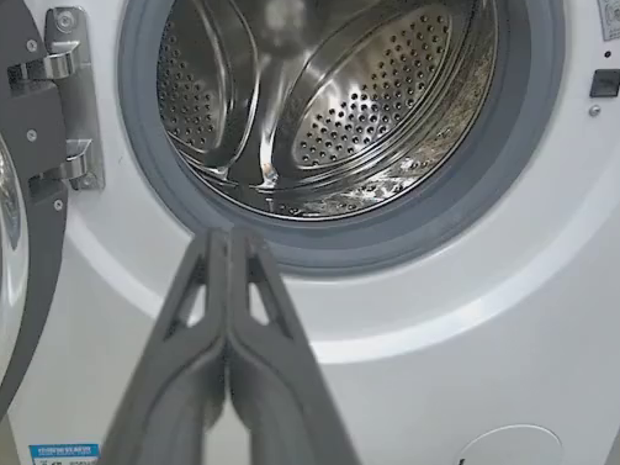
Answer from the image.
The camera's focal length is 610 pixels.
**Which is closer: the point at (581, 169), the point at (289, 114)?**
the point at (581, 169)

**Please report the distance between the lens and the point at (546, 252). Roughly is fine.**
22 in

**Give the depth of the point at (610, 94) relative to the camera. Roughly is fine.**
19 in

